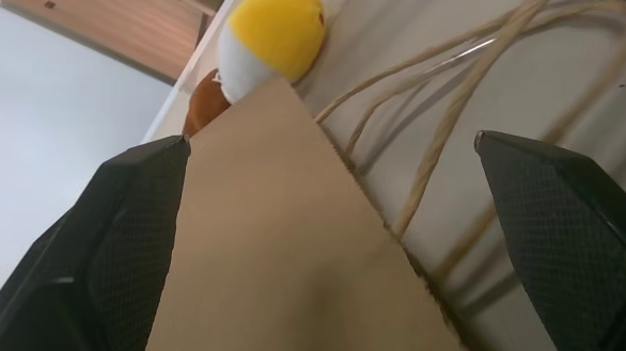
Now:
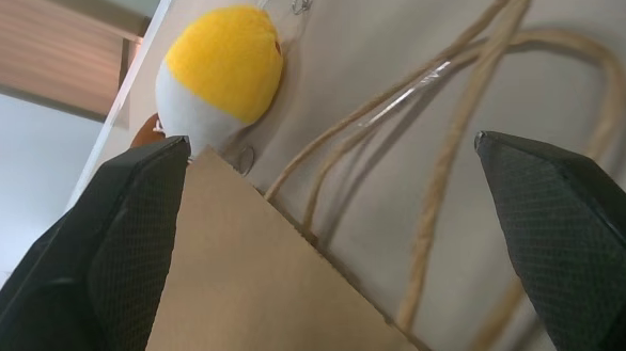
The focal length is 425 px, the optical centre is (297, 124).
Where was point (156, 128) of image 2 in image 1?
[215, 79]
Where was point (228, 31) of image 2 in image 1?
[282, 1]
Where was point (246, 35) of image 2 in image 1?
[296, 6]
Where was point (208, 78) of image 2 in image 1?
[260, 38]
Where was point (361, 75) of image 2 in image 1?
[380, 44]
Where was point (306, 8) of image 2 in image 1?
out of view
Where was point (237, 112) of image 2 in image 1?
[281, 70]
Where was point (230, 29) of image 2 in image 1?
out of view
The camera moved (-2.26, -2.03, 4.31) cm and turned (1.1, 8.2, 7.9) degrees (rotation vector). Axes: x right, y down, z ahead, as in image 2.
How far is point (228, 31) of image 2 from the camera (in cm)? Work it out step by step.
In image 1: (282, 1)
Lens distortion: small
With the camera's turn undone = (282, 1) rotated by (-1.1, -8.2, -7.9) degrees = (204, 15)
Disparity in x = 204 - 228 = -24 px
Pixels from centre = 204 - 297 = -93 px
Depth = (focal length * move right - pixels from centre * move ahead) / disparity = (425 * (-2.26) - (-93) * 4.31) / (-24) = (-960.5 - (-400.83)) / (-24) = -559.67 / (-24) = 23.3 cm
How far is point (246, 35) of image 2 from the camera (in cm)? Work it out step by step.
In image 1: (296, 6)
Lens distortion: small
With the camera's turn undone = (296, 6) rotated by (-1.1, -8.2, -7.9) degrees = (219, 19)
Disparity in x = 219 - 246 = -27 px
Pixels from centre = 219 - 297 = -78 px
Depth = (focal length * move right - pixels from centre * move ahead) / disparity = (425 * (-2.26) - (-78) * 4.31) / (-27) = (-960.5 - (-336.18)) / (-27) = -624.32 / (-27) = 23.1 cm
